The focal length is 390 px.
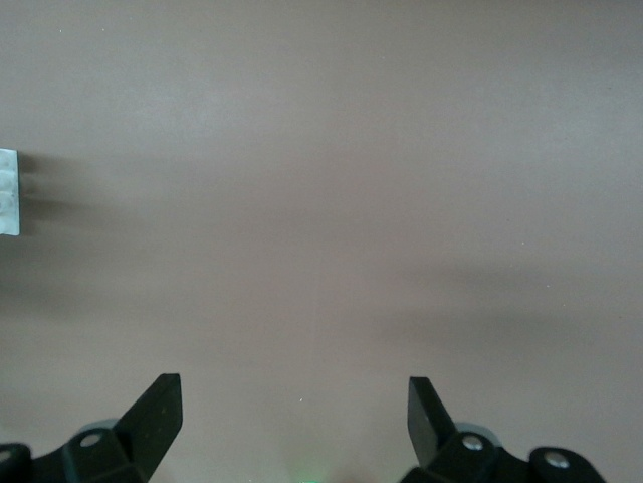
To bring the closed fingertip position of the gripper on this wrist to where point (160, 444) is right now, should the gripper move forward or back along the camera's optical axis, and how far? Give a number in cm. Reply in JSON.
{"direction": "back", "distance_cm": 2.5}

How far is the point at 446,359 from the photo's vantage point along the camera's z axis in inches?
23.90

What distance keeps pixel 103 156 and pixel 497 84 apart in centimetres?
57.0

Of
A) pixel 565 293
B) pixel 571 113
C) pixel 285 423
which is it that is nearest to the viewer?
pixel 571 113

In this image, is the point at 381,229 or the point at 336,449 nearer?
the point at 381,229

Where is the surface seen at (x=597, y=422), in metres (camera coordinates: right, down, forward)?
(0.439, 0.287, 0.619)

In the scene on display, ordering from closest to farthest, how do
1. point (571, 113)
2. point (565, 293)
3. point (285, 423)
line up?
point (571, 113) → point (565, 293) → point (285, 423)

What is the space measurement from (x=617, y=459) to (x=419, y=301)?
42.6 cm

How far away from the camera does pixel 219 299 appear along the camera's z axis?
0.599 m

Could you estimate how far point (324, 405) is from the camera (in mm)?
626

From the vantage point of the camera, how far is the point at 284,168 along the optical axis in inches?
22.06

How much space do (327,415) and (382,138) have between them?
44.1 centimetres

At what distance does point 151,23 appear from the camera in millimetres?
529

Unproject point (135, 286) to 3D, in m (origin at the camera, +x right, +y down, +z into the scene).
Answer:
(-0.292, 0.067, 0.599)

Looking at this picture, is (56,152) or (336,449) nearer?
(56,152)

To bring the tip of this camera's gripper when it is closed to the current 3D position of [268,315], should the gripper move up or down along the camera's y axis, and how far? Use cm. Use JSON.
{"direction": "down", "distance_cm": 5.2}

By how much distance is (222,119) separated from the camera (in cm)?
55.0

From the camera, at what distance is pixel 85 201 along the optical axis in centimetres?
57.6

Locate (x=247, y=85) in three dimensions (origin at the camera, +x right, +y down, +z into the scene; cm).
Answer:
(-10.7, -22.0, 54.1)

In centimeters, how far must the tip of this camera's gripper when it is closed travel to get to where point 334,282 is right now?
42.7

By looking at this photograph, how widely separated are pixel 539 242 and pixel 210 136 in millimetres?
504

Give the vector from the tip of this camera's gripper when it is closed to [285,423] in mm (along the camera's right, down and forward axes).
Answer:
(-52, 235, 470)

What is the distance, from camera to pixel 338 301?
59.5 centimetres

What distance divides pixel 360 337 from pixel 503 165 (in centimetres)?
33.0

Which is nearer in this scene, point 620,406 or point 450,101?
point 450,101

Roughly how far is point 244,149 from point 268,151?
35 millimetres

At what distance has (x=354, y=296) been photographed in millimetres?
593
